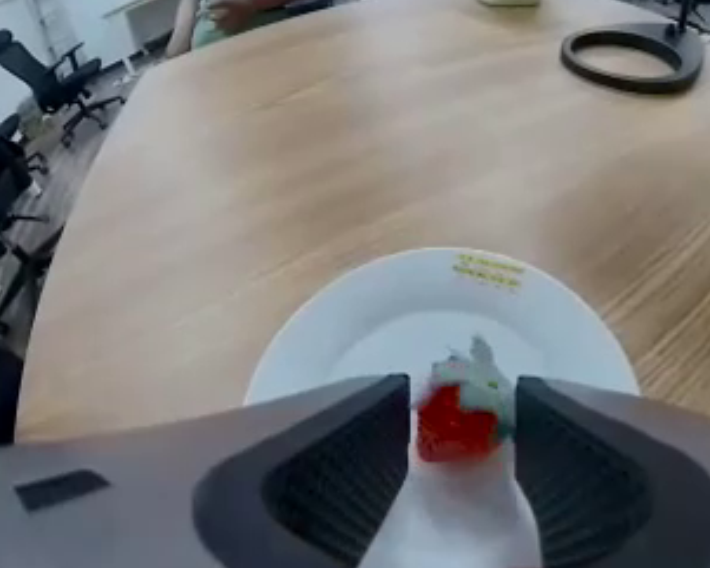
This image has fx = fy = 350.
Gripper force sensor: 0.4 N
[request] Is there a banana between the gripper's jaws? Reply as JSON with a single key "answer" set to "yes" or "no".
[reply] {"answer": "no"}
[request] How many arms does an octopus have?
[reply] An octopus has eight arms.
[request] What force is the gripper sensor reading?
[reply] The gripper force sensor reads 0.4 N.
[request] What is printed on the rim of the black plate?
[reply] The plate is white, with yellow markings.
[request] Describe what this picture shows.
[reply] A gripper holds a red strawberry with a pale green top over a white plate on a wooden table, with office chairs in the background.
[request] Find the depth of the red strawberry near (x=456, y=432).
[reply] roughly 0.110 m
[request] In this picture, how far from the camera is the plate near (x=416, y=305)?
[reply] roughly 0.161 m
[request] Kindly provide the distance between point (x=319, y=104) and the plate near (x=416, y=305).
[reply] roughly 0.237 m
